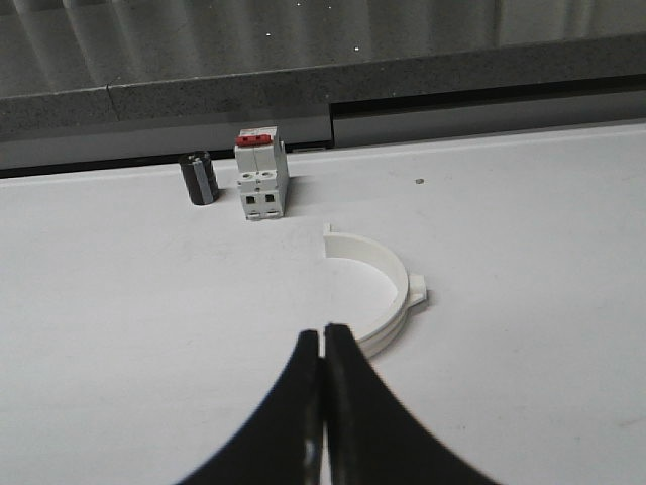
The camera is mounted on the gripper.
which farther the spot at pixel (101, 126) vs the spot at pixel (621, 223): The spot at pixel (101, 126)
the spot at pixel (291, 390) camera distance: 3.4 inches
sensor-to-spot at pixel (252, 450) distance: 2.7 inches
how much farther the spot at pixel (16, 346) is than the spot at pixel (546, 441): 4.1 inches
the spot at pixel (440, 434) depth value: 10.3 inches
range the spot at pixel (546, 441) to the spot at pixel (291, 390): 8.7 inches
